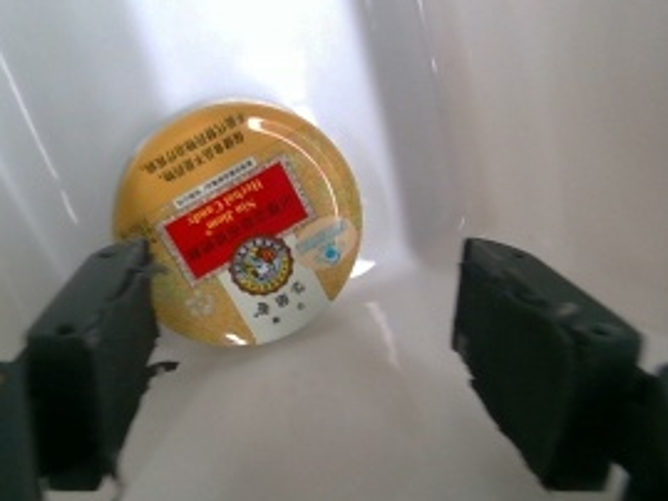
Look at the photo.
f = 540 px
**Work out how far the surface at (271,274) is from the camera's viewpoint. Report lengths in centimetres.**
The depth is 14.9cm.

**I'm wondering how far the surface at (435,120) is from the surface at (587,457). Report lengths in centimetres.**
Around 12.6cm.

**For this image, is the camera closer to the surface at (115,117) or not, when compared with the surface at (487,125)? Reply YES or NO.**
YES

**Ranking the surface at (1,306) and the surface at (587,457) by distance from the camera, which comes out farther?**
The surface at (1,306), I'd say.

